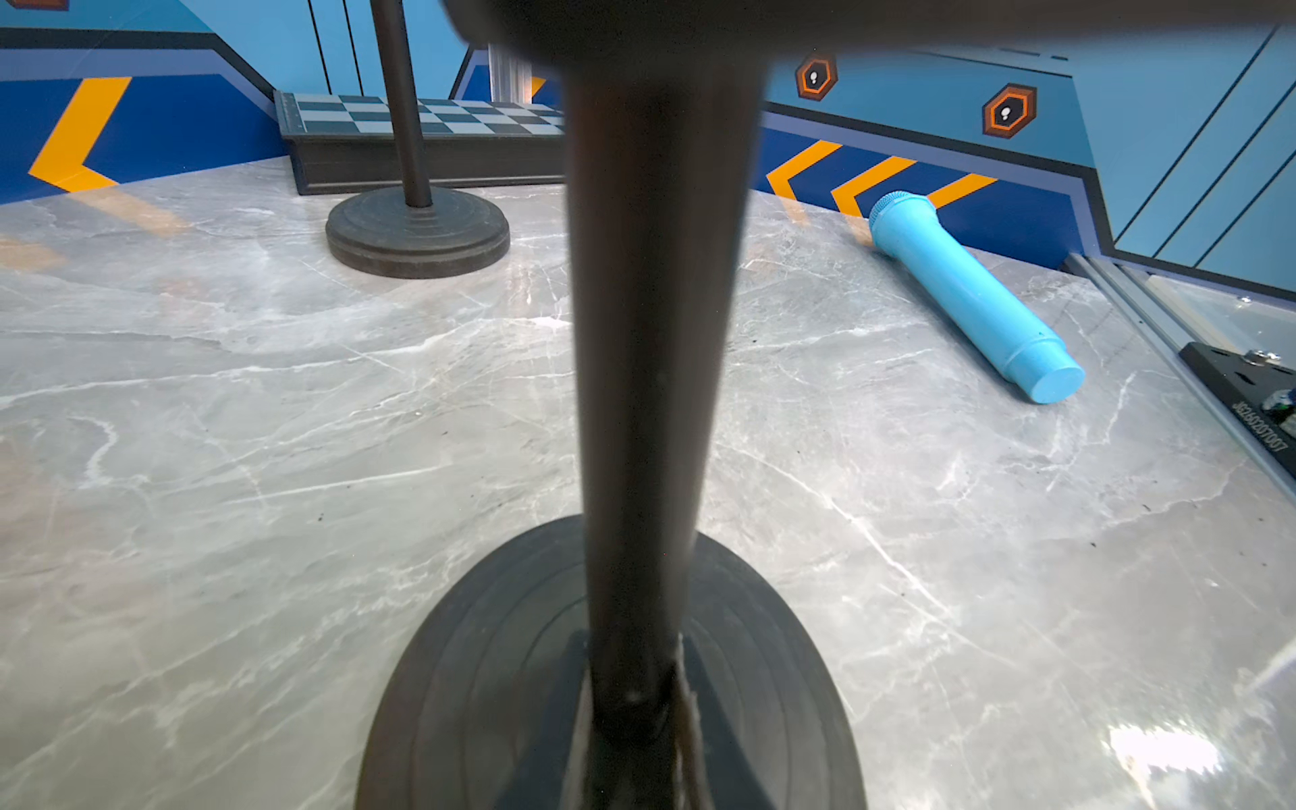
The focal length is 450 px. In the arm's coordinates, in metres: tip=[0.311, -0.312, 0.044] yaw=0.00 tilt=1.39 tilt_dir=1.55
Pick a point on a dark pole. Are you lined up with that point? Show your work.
Dark pole: pixel (402, 102)
Going straight down, the gripper lands at: (635, 653)
Error right in the picture: about -0.144 m
Error up in the picture: about 0.264 m
Picture right, in the arm's axes = (cos(yaw), sin(yaw)) = (cos(0.00), sin(0.00)) = (1.000, 0.000)
Picture up, in the arm's axes = (-sin(yaw), cos(yaw)) = (0.000, 1.000)
Move = error right * picture right + error up * picture up = -0.144 * (1.000, 0.000) + 0.264 * (0.000, 1.000) = (-0.144, 0.264) m
Goal = tip + move = (0.311, -0.312) + (-0.144, 0.264) = (0.167, -0.048) m
Length of the move = sqrt((-0.144)^2 + 0.264^2) = 0.301 m
Lined up (within 0.02 m)? 0.301 >= 0.02, so no
